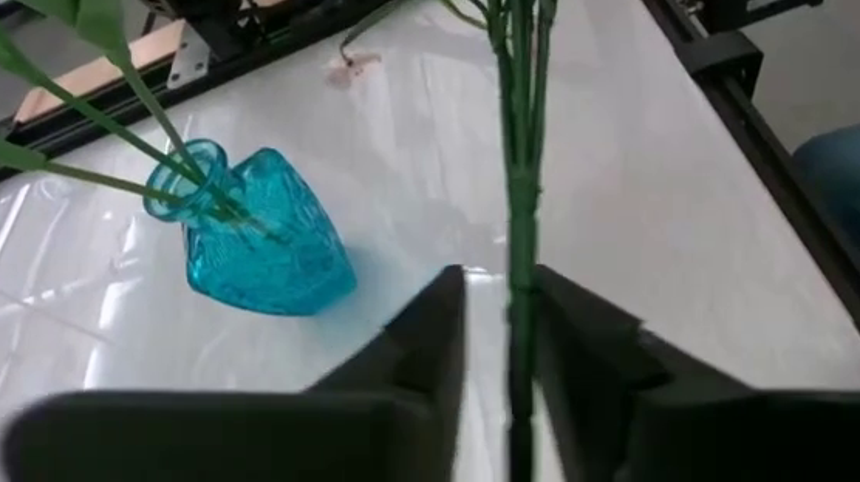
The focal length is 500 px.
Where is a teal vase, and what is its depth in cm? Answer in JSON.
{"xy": [266, 257], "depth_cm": 25.8}
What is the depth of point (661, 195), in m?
0.282
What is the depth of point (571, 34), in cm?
37.5
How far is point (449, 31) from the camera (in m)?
0.427
